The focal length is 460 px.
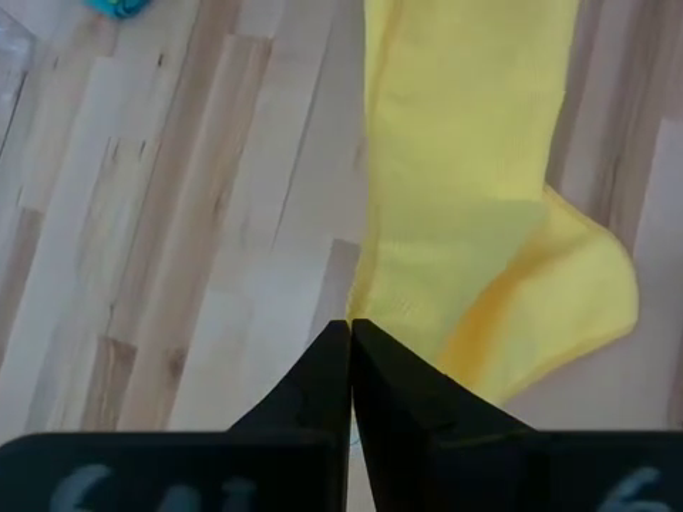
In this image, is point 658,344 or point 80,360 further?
point 80,360

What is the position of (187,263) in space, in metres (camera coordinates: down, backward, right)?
(0.006, -0.347, -0.119)

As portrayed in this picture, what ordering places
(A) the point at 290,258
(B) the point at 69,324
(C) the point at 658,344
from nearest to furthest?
(C) the point at 658,344
(A) the point at 290,258
(B) the point at 69,324

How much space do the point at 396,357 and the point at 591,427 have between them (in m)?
0.241

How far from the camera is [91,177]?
382 millimetres

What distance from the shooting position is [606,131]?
0.963 ft

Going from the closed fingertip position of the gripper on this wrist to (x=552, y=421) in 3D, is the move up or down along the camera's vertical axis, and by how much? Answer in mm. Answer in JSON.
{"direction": "down", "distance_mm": 76}

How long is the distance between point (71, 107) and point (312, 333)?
0.305m

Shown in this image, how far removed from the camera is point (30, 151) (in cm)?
40.3

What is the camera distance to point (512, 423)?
0.062 m

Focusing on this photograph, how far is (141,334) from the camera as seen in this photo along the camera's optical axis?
346mm

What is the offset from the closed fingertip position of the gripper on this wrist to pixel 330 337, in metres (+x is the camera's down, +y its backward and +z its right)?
(-0.004, 0.016, -0.003)

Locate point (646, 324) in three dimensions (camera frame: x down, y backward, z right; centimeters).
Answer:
(3.9, -27.2, 17.2)

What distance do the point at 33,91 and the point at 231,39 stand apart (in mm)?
209

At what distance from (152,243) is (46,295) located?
0.113 m

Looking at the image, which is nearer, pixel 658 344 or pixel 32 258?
pixel 658 344

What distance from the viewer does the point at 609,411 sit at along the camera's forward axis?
26.9 cm

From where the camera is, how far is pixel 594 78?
0.985ft

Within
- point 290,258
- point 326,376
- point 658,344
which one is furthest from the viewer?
point 290,258

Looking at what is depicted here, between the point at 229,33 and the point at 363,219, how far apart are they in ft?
0.645

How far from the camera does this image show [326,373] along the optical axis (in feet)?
0.248

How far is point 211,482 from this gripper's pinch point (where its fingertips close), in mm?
76

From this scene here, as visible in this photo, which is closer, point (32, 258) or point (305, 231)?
point (305, 231)

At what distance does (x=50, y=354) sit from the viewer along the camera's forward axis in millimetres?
363

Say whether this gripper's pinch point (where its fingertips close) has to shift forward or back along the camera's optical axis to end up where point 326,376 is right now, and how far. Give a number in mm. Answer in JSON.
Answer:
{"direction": "back", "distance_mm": 35}

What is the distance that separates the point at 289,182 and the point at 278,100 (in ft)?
0.221

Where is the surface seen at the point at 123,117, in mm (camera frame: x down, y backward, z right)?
(-120, -384, -189)
